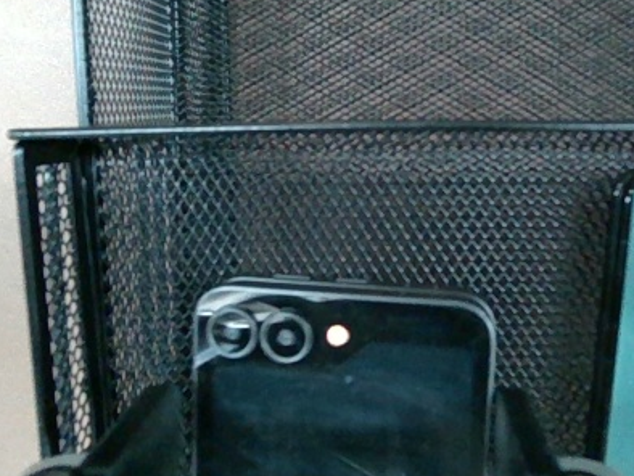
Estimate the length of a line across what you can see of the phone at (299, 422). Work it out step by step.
Actual span ≈ 7.1 cm
Edge pixels: (197, 422), (488, 422)
Apparent span = 488 - 197 = 291 px
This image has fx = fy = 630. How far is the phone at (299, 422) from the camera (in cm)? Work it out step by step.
Distance = focal length · actual span / apparent span = 630 · 7.1 / 291 = 15.4 cm
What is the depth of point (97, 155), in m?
0.159
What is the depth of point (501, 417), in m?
0.140
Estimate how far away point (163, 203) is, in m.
0.208
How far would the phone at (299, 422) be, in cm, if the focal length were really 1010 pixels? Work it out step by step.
Distance = focal length · actual span / apparent span = 1010 · 7.1 / 291 = 24.6 cm
